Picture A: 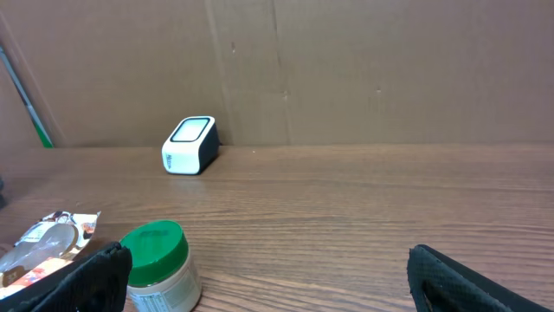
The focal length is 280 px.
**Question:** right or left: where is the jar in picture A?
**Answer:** Left.

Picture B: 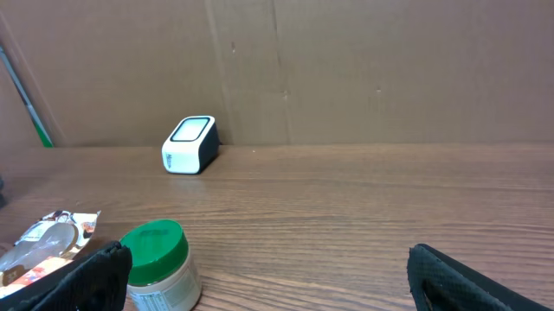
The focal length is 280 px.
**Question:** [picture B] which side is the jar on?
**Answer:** Left.

